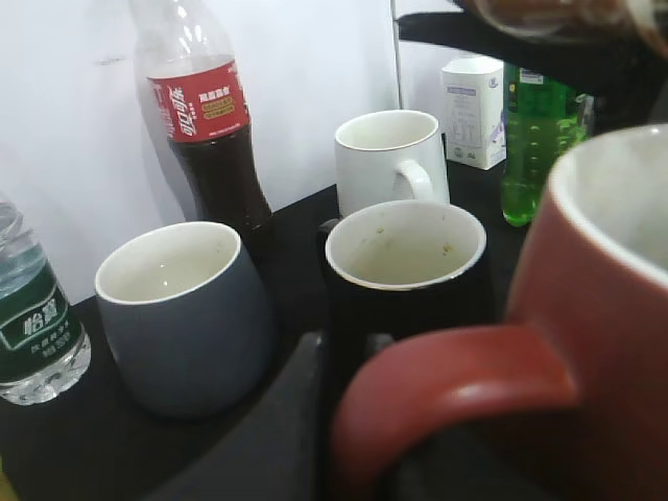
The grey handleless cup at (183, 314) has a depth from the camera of 24.9 cm.
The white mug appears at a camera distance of 35.7 cm.
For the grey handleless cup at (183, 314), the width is 8.3 cm.
